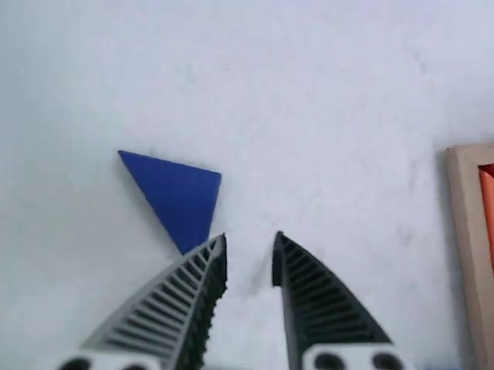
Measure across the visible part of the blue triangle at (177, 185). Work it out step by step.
Actual size ≈ 2.7 cm
Opposite edges: (149, 203), (204, 169)
Apparent size = √((204 - 149)² + (203 - 169)²) = 65 px
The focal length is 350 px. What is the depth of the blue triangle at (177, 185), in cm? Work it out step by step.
Depth = focal length × actual size / apparent size = 350 × 2.7 / 65 = 14.5 cm
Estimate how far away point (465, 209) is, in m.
0.15
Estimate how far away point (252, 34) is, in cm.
16.2
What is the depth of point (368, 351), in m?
0.07
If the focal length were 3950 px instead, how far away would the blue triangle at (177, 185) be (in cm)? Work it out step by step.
Depth = focal length × actual size / apparent size = 3950 × 2.7 / 65 = 164.1 cm
